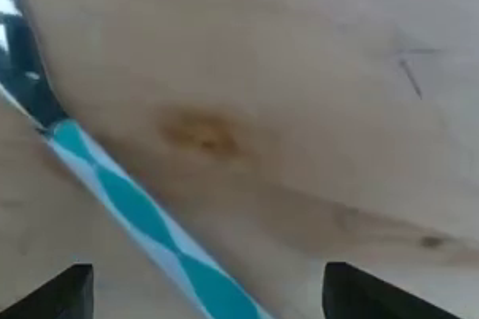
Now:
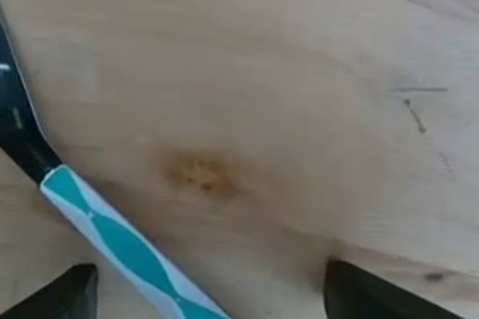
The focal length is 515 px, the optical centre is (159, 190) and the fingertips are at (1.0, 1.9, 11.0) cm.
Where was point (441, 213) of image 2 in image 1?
[439, 176]
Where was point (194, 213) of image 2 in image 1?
[195, 169]
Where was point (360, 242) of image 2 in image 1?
[358, 204]
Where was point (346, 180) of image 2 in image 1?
[344, 141]
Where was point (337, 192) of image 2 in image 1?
[335, 154]
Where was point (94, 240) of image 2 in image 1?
[100, 196]
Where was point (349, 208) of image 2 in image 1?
[347, 171]
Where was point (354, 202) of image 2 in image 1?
[352, 165]
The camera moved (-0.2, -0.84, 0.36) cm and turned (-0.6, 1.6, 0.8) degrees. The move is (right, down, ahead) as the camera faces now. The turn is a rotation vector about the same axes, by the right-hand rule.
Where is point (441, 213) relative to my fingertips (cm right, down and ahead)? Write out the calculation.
Match in image 1: (439, 176)
Lens distortion: small
With the camera's turn undone = (439, 176) rotated by (0.6, -1.6, -0.8) degrees = (420, 167)
Parallax in y = 167 - 213 = -46 px
Pixels from centre = 167 - 190 = -23 px
Depth = (focal length × move down - pixels from centre × move ahead) / parallax = (515 × (-0.84) - (-23) × 0.36) / (-46) = (-432.6 - (-8.28)) / (-46) = -424.32 / (-46) = 9.2 cm
Right of the camera = (x - centre x) × depth / focal length = (441 - 159) × 9.2 / 515 = 5.0 cm
Down from the camera = (y - centre y) × depth / focal length = (213 - 190) × 9.2 / 515 = 0.4 cm
Offset = (right, down, depth) - fingertips = (5.0, 0.4, 9.2) - (1.0, 1.9, 11.0) = (4.0, -1.5, -1.8) cm
Would the fingertips close on that exact spot? no
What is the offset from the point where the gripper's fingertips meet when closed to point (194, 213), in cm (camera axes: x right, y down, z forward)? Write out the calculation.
Match in image 1: (195, 169)
Lens distortion: small
With the camera's turn undone = (195, 169) rotated by (0.6, -1.6, -0.8) degrees = (180, 163)
Parallax in y = 163 - 213 = -50 px
Pixels from centre = 163 - 190 = -27 px
Depth = (focal length × move down - pixels from centre × move ahead) / parallax = (515 × (-0.84) - (-27) × 0.36) / (-50) = (-432.6 - (-9.72)) / (-50) = -422.88 / (-50) = 8.5 cm
Right of the camera = (x - centre x) × depth / focal length = (194 - 159) × 8.5 / 515 = 0.6 cm
Down from the camera = (y - centre y) × depth / focal length = (213 - 190) × 8.5 / 515 = 0.4 cm
Offset = (right, down, depth) - fingertips = (0.6, 0.4, 8.5) - (1.0, 1.9, 11.0) = (-0.4, -1.5, -2.5) cm
Would the fingertips close on that exact spot? no
